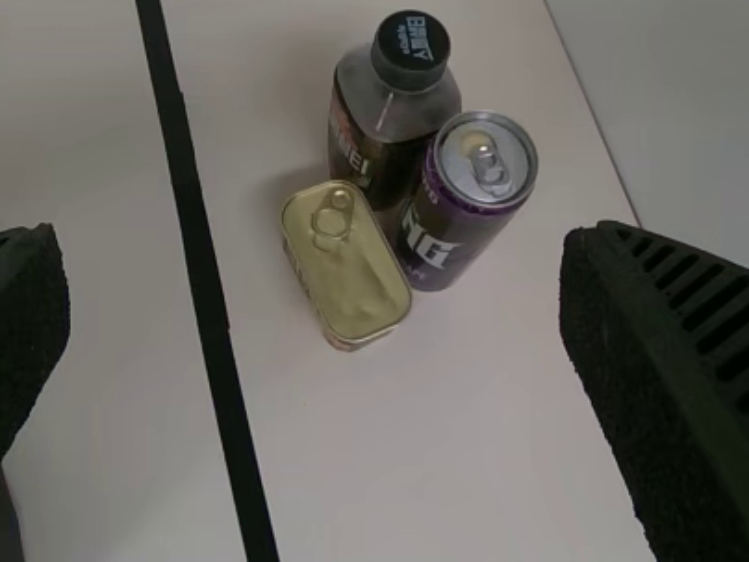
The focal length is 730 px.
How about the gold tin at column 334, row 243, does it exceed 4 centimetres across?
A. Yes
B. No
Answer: A.
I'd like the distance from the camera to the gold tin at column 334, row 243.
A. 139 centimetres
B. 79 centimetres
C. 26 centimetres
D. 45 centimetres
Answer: D.
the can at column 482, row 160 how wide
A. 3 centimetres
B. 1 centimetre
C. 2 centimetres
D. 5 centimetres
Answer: D.
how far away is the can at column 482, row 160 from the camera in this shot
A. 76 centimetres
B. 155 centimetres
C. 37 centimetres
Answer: C.
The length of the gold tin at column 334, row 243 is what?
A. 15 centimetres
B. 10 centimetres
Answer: B.
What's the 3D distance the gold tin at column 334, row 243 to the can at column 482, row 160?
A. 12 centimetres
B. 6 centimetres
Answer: A.
